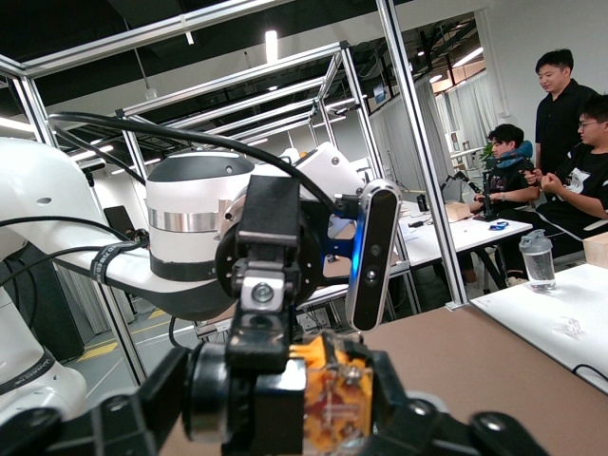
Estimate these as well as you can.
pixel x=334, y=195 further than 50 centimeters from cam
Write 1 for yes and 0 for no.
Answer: 0
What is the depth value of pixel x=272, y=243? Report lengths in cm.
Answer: 17.9
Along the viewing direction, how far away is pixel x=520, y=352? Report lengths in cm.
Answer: 95.5
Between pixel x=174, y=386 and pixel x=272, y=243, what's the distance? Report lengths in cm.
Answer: 7.5
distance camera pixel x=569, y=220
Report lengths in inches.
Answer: 90.1
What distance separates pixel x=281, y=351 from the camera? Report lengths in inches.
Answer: 5.1
